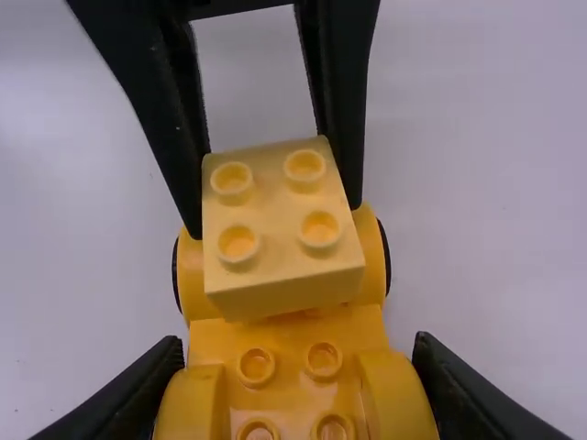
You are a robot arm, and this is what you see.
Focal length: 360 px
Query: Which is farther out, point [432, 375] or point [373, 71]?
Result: Point [373, 71].
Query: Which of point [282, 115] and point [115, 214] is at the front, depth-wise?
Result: Point [115, 214] is closest.
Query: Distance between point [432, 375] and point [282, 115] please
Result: Estimated: 14.0 cm.
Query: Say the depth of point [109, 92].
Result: Close to 20.1 cm.
